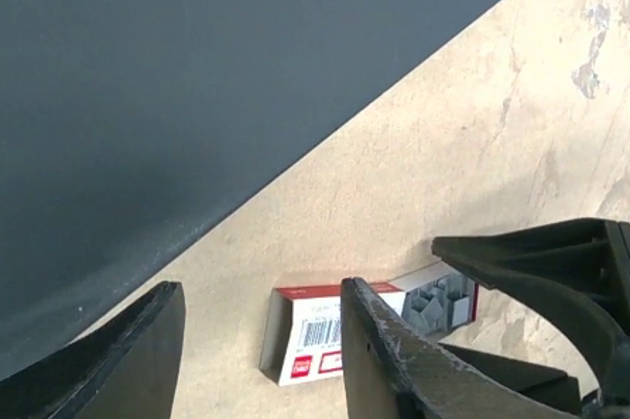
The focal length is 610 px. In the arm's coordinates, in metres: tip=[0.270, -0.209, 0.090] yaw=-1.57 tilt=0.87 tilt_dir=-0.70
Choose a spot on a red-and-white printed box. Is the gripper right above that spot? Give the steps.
Red-and-white printed box: at (432, 294)
Where the gripper would land: (192, 253)
Gap right in the picture ≈ 0.163 m
Gap up in the picture ≈ -0.065 m
Picture right, in the arm's axes = (cos(yaw), sin(yaw)) = (cos(-1.57), sin(-1.57)) = (0.001, -1.000)
Picture up, in the arm's axes = (-sin(yaw), cos(yaw)) = (1.000, 0.001)
Move = gap right × picture right + gap up × picture up = 0.163 × (0.001, -1.000) + (-0.065) × (1.000, 0.001) = (-0.065, -0.163) m
Target = tip + move = (0.270, -0.209) + (-0.065, -0.163) = (0.205, -0.372) m
Length of the move = √((-0.065)² + (-0.163)²) = 0.175 m
Lined up (within 0.02 m)? 0.175 ≥ 0.02, so no
